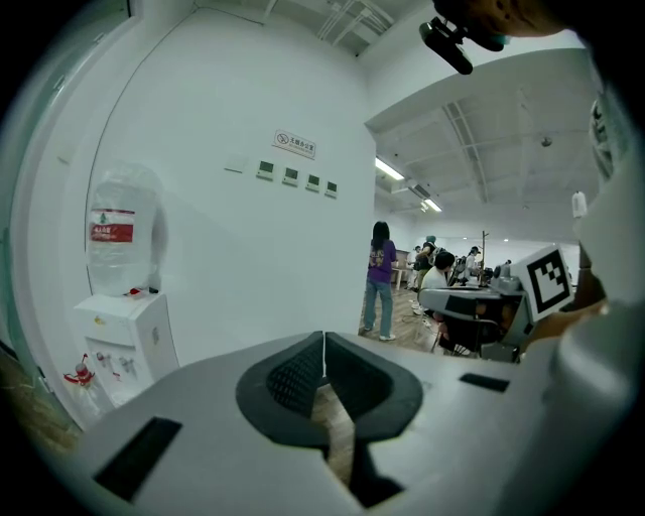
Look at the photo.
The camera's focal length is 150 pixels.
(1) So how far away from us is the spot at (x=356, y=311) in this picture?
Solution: Its depth is about 113.3 centimeters.
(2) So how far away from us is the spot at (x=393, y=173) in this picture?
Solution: Its depth is about 302.4 centimeters.
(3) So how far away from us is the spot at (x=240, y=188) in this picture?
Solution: Its depth is about 63.9 centimeters.
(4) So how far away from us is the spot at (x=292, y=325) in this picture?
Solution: Its depth is about 85.6 centimeters.
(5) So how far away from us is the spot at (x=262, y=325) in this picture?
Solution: Its depth is about 75.9 centimeters.
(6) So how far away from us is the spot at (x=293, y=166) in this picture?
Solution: Its depth is about 76.1 centimeters.
